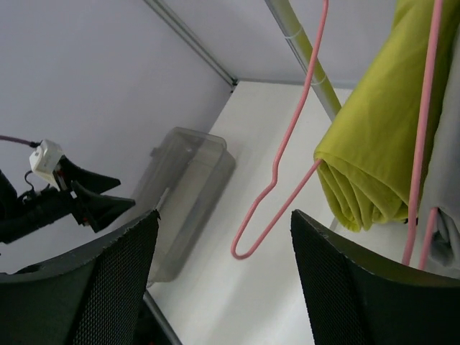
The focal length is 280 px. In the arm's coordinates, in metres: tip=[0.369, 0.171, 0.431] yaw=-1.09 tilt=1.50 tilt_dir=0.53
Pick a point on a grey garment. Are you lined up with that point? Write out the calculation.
Grey garment: pixel (441, 188)
Going straight down, the gripper lands at: (388, 314)
Offset right in the image ≈ 0.105 m
Offset up in the image ≈ 0.037 m
Image right, in the arm's axes = (cos(yaw), sin(yaw)) = (cos(-1.09), sin(-1.09)) = (0.462, -0.887)
Image up, in the arm's axes = (-sin(yaw), cos(yaw)) = (0.887, 0.462)
Move = offset right × image right + offset up × image up = 0.105 × (0.462, -0.887) + 0.037 × (0.887, 0.462) = (0.081, -0.076) m
New position = tip + move = (0.369, 0.171) + (0.081, -0.076) = (0.450, 0.095) m
Distance to move = √(0.081² + (-0.076)²) = 0.111 m
Lined up (within 0.02 m)? 0.111 ≥ 0.02, so no
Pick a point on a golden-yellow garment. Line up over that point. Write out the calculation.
Golden-yellow garment: pixel (366, 146)
Going straight down, the gripper lands at: (388, 314)
Offset right in the image ≈ 0.068 m (measured in the arm's xy plane; from this camera angle, the point appears left of the landing spot)
Offset up in the image ≈ 0.107 m
Image right, in the arm's axes = (cos(yaw), sin(yaw)) = (cos(-1.09), sin(-1.09)) = (0.462, -0.887)
Image up, in the arm's axes = (-sin(yaw), cos(yaw)) = (0.887, 0.462)
Move = offset right × image right + offset up × image up = 0.068 × (0.462, -0.887) + 0.107 × (0.887, 0.462) = (0.126, -0.011) m
New position = tip + move = (0.369, 0.171) + (0.126, -0.011) = (0.495, 0.160) m
Distance to move = √(0.126² + (-0.011)²) = 0.126 m
Already lined up (within 0.02 m)? 0.126 ≥ 0.02, so no
